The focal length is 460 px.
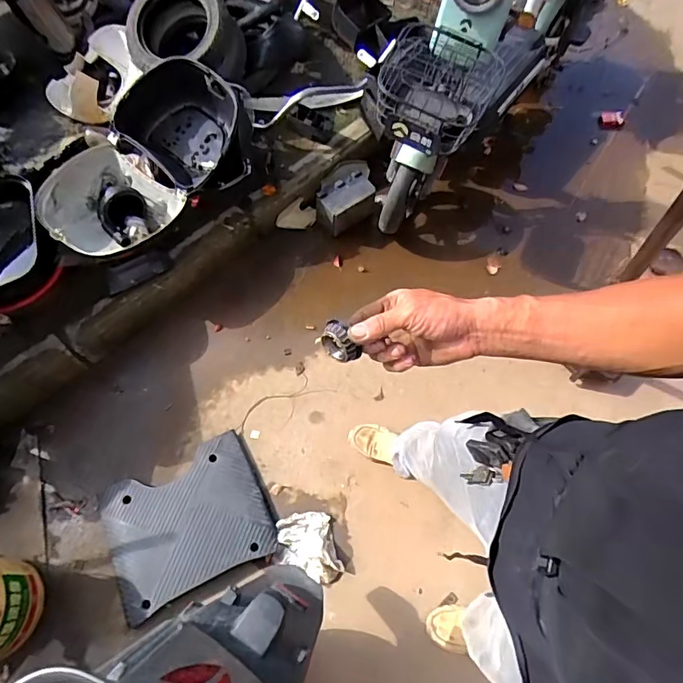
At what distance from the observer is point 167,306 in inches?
67.08

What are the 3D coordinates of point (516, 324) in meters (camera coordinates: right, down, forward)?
(0.170, -0.017, 0.451)

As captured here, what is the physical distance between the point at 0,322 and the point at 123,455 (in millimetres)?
629

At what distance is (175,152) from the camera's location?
1.815 meters

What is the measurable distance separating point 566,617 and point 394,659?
106.9cm

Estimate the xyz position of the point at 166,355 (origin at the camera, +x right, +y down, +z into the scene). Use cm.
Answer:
(-63.0, 4.9, 167.2)

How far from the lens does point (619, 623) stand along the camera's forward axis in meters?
0.315

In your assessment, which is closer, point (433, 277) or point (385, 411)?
point (385, 411)

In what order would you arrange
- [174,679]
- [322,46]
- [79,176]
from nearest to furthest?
[174,679] → [79,176] → [322,46]

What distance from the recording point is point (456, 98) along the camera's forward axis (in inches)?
56.68

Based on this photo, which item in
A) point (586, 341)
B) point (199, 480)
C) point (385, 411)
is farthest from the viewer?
point (385, 411)

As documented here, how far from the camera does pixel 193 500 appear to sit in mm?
1368

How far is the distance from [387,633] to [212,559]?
20.83 inches

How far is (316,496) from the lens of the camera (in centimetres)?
142.7

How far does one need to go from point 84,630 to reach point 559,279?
6.241ft

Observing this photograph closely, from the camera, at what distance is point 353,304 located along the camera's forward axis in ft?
6.036

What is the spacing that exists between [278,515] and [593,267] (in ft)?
4.727

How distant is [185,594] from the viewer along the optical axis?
1301mm

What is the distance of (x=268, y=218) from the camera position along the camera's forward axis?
180.6 cm

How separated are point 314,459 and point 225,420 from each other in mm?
339

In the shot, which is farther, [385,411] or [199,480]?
[385,411]

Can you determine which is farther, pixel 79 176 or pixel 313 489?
pixel 79 176

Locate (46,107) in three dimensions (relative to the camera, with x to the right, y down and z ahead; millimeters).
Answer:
(-1447, -1146, 2277)
